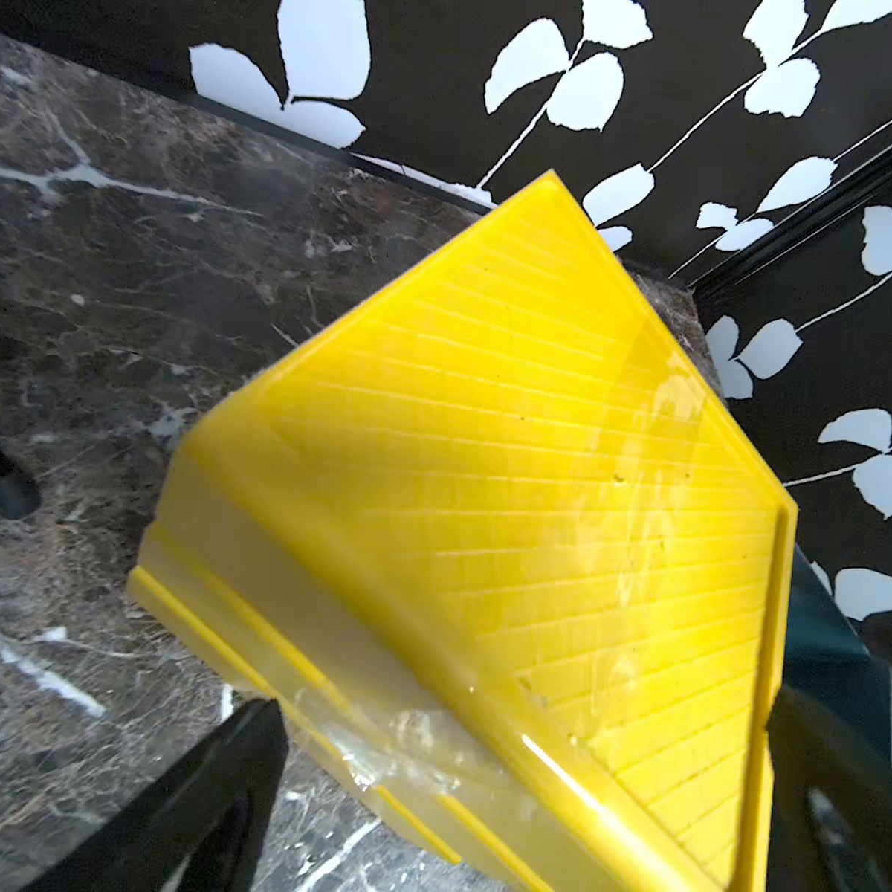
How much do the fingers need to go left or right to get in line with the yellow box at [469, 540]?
Maybe 0.5 inches left.
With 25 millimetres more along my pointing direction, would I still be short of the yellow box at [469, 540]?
yes
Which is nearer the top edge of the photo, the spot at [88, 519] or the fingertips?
The spot at [88, 519] is closer to the top edge than the fingertips.
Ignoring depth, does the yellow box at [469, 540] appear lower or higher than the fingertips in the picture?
The yellow box at [469, 540] is higher in the picture.
